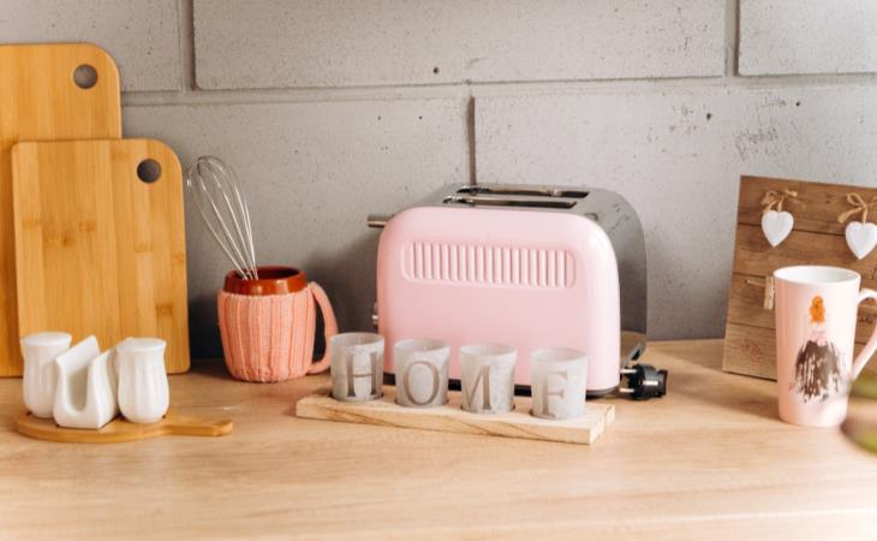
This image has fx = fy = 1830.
true width of the metal whisk: 5 centimetres
the ceramic mug with knit cover seen at [273, 325] width: 12 centimetres
longest extent of the wooden tray under jugs: 21 centimetres
the pink toaster - width: 27 centimetres
